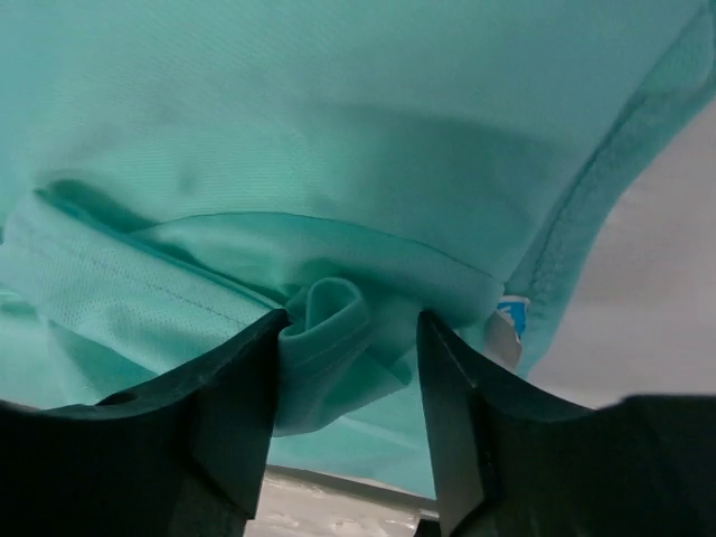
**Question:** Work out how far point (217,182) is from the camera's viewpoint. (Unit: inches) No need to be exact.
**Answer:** About 5 inches.

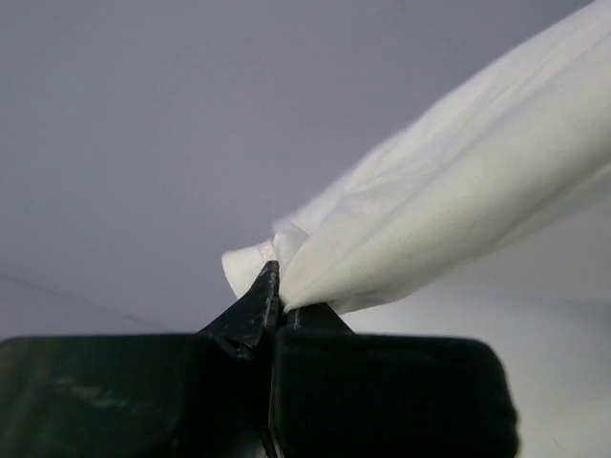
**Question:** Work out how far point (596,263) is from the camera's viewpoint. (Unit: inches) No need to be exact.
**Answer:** About 20 inches.

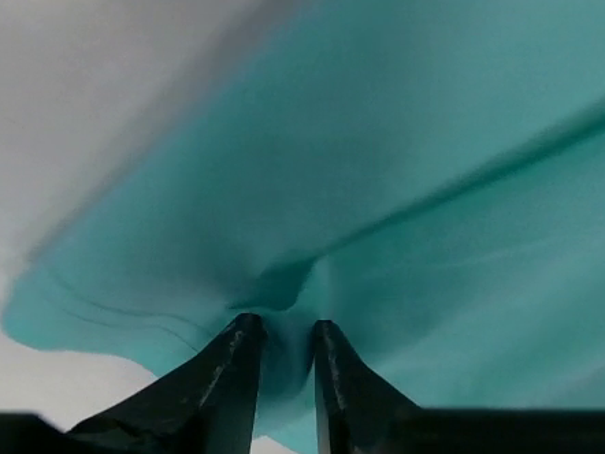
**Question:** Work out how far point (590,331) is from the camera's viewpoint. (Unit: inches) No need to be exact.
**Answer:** About 7 inches.

